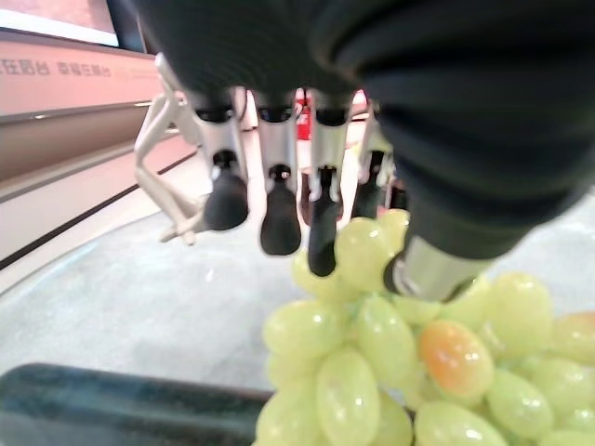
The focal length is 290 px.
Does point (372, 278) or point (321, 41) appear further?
point (372, 278)

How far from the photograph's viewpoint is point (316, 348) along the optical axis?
0.119m

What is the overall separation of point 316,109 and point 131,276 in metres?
0.293

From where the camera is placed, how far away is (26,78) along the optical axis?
121.5cm

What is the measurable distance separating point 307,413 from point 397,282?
0.058m

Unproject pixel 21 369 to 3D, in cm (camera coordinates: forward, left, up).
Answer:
(20.7, 20.8, -9.6)

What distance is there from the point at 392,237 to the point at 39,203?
5.264 feet

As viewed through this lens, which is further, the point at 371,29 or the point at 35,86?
the point at 35,86

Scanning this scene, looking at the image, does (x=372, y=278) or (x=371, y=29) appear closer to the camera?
(x=371, y=29)

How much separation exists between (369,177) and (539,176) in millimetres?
90

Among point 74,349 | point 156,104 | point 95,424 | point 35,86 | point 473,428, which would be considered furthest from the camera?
point 35,86

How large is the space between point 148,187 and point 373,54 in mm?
374

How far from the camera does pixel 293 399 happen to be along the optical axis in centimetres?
11.0

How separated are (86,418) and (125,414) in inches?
0.99

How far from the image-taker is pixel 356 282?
0.115m

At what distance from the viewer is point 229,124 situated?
0.116 meters

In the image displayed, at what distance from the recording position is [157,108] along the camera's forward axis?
1.126 feet

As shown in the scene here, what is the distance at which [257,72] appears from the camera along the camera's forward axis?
77mm

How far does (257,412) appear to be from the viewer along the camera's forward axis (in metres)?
0.167

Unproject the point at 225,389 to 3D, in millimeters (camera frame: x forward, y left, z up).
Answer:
(180, 50, -95)

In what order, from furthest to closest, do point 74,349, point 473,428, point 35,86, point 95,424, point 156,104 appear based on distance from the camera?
point 35,86 > point 156,104 > point 74,349 > point 95,424 > point 473,428

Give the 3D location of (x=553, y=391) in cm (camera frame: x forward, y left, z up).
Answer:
(10.0, -8.6, -5.4)

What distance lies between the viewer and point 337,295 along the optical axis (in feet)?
0.414
